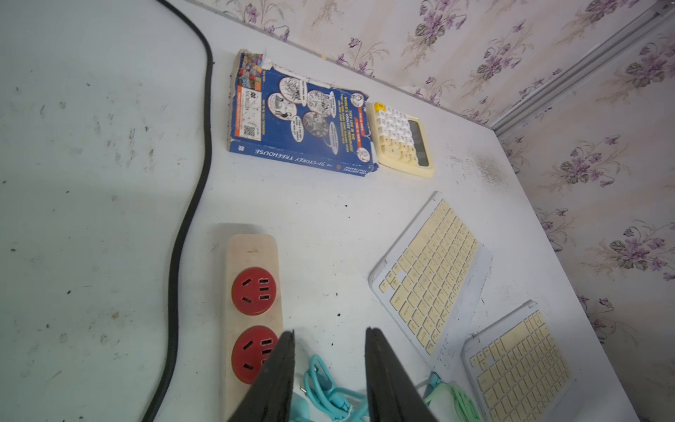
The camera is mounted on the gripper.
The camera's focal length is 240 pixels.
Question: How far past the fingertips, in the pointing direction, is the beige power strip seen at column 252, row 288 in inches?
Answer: 3.4

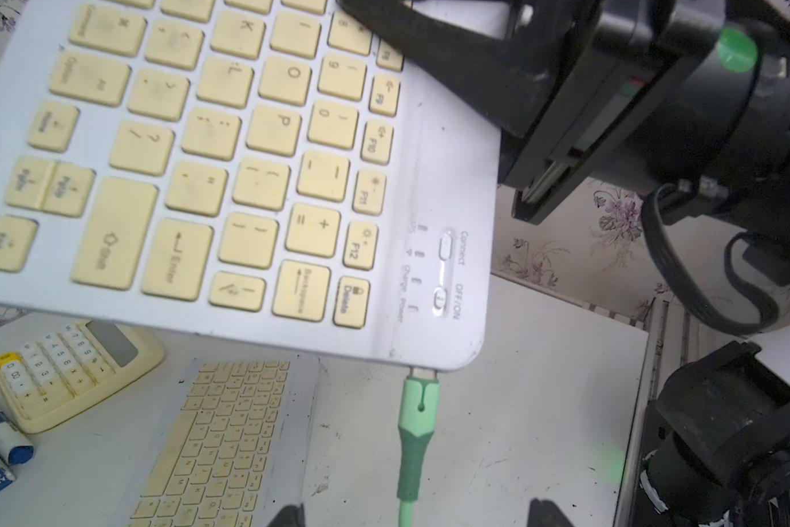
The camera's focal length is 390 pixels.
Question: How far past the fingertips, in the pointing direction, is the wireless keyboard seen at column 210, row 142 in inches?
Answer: 2.2

